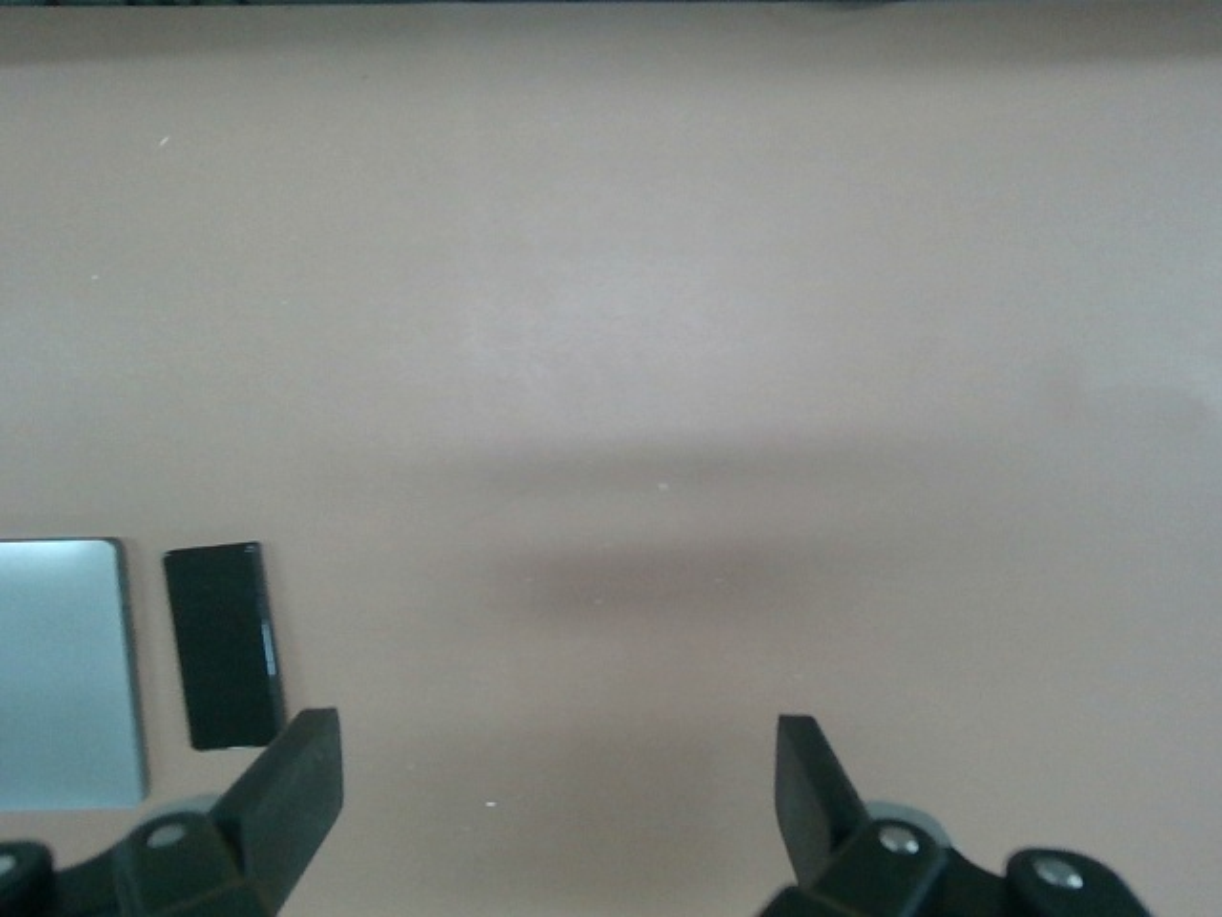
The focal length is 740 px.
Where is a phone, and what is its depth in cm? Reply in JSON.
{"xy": [218, 583], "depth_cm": 55.0}
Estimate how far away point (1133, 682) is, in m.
0.56
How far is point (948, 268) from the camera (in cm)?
52.9
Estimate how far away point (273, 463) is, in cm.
54.7
